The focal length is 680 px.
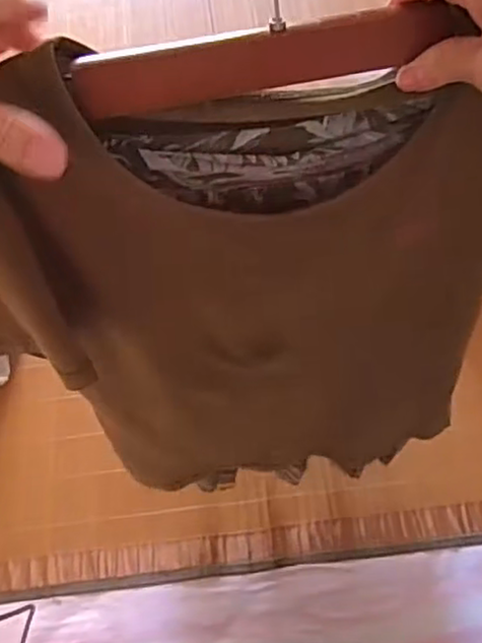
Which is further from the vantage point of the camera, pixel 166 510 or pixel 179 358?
pixel 166 510

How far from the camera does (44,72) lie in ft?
0.98

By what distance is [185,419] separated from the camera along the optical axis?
2.237 feet

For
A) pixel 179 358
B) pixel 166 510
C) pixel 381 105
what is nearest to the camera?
pixel 381 105

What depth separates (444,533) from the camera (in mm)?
990

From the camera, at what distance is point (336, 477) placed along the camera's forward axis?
1.02m

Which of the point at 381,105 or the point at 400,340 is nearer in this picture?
the point at 381,105

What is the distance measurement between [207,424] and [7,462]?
482mm

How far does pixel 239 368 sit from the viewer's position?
601mm

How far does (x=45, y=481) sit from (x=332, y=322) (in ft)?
2.18

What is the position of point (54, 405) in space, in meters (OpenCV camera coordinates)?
(-0.290, 0.127, 1.070)

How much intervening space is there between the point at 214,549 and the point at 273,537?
3.32 inches

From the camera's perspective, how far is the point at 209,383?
24.53 inches

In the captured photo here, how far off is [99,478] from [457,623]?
52.6 cm

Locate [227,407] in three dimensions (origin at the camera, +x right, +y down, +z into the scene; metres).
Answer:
(-0.014, 0.084, 0.691)

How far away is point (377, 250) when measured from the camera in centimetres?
46.0

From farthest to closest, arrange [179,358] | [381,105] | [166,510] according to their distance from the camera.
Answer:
1. [166,510]
2. [179,358]
3. [381,105]

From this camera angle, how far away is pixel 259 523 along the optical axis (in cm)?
100.5

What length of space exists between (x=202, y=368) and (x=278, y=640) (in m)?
0.53

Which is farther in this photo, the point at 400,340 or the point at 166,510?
the point at 166,510

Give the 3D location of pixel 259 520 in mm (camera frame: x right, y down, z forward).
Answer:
(25, 280, 1006)

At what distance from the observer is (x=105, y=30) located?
1432 millimetres

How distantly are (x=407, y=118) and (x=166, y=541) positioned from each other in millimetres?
790
